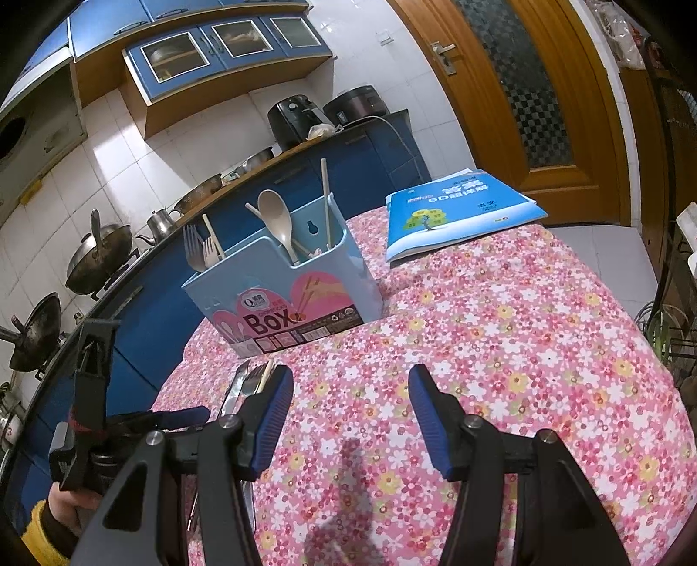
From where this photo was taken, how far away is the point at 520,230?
22.6 cm

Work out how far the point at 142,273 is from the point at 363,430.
67.0 cm

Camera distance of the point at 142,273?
52.7 cm

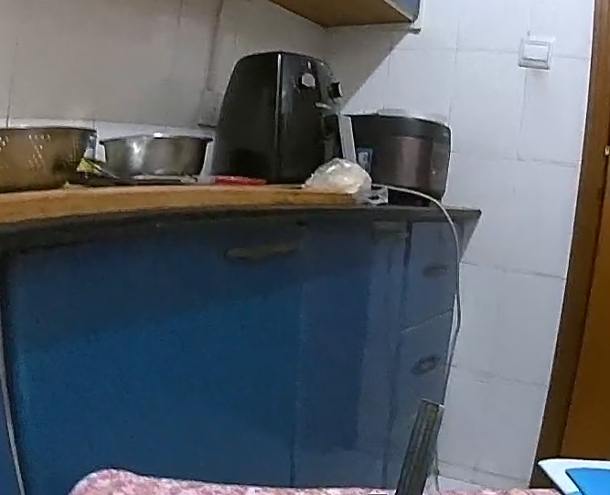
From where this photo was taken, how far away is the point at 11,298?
43.2 cm

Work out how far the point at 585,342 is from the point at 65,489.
113.5 cm

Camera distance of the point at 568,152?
130.5 cm

